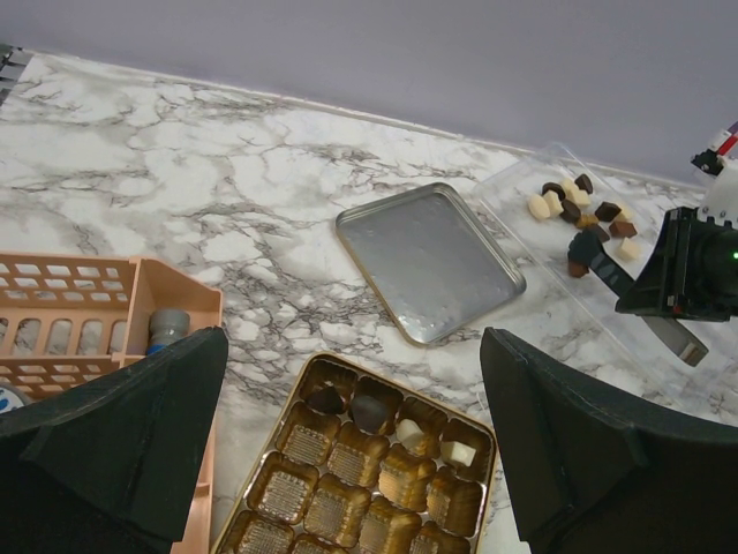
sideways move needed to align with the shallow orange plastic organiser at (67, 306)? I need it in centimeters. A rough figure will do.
26 cm to the left, approximately.
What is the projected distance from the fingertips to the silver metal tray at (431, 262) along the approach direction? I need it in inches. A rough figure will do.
Estimated 11 in.
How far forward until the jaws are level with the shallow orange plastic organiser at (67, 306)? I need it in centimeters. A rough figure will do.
16 cm.
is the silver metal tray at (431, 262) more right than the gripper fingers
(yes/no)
Yes
